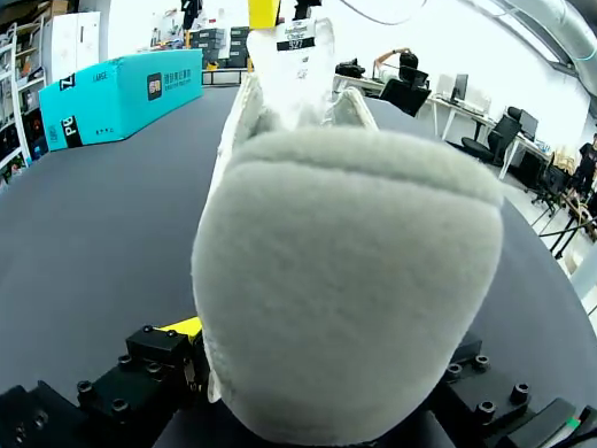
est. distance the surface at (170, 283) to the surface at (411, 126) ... 62.9 cm.
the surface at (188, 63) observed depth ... 49.6 cm.
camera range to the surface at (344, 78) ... 223.6 cm.
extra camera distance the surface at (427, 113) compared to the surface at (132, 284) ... 250.6 cm.
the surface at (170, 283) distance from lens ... 14.2 cm.
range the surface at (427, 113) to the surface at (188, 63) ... 311.1 cm.
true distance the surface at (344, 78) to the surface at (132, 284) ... 270.9 cm.
